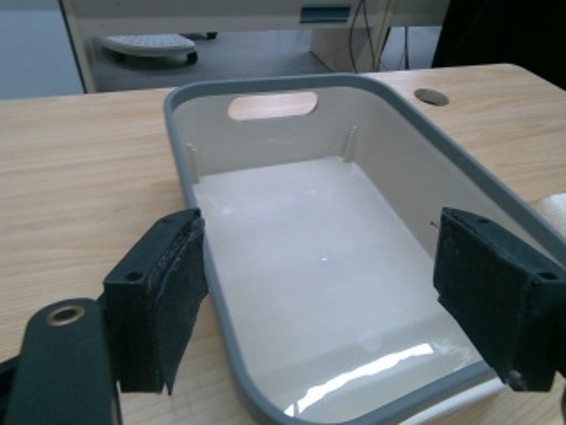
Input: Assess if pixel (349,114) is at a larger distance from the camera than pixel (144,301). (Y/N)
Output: Y
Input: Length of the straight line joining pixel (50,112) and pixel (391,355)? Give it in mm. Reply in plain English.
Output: The distance separating pixel (50,112) and pixel (391,355) is roughly 416 mm.
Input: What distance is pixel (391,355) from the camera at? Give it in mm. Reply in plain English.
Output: Looking through the camera, pixel (391,355) is about 248 mm away.
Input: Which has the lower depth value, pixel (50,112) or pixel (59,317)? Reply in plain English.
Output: Comparing how far pixel (50,112) and pixel (59,317) are from the camera, the nearer is pixel (59,317).
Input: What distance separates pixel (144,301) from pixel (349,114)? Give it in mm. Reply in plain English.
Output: Going straight from pixel (144,301) to pixel (349,114) covers 328 mm.
